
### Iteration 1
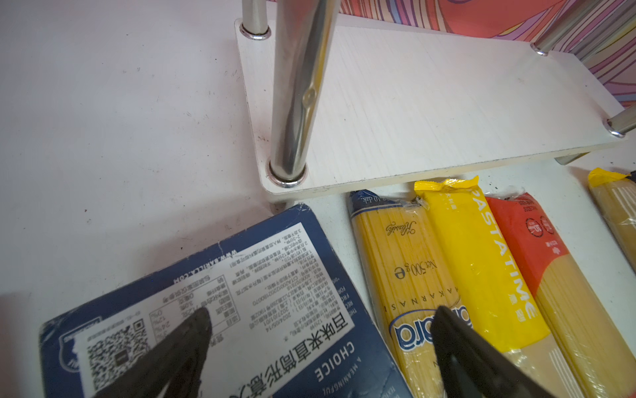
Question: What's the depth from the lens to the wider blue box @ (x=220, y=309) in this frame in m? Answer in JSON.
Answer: {"estimate_m": 0.115}


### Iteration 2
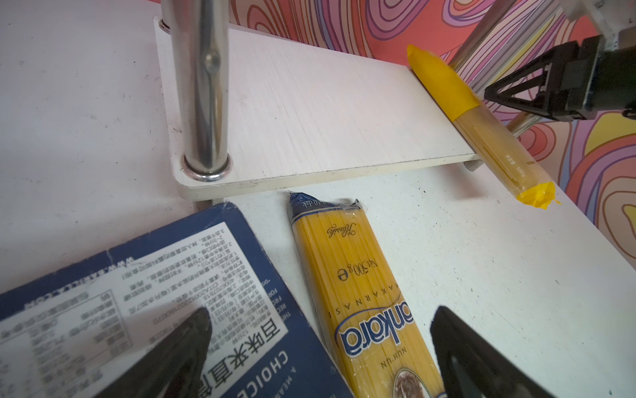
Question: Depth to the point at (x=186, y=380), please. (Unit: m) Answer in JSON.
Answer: {"estimate_m": 0.083}

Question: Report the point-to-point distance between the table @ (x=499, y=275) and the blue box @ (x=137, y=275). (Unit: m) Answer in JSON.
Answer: {"estimate_m": 0.400}

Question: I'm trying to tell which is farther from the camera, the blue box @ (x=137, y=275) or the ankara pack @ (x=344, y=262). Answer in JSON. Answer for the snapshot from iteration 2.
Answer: {"estimate": "ankara pack"}

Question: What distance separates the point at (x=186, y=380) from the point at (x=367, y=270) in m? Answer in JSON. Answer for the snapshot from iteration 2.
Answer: {"estimate_m": 0.154}

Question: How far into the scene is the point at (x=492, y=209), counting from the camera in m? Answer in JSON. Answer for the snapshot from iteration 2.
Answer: {"estimate_m": 0.399}

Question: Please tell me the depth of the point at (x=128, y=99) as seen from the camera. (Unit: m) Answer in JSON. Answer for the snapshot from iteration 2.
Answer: {"estimate_m": 0.229}

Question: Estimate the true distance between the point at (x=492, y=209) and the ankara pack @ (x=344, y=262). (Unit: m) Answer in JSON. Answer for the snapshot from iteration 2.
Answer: {"estimate_m": 0.353}

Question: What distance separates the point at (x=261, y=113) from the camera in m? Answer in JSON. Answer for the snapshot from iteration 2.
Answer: {"estimate_m": 0.199}

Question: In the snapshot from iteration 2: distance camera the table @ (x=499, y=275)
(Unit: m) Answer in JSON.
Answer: {"estimate_m": 0.310}

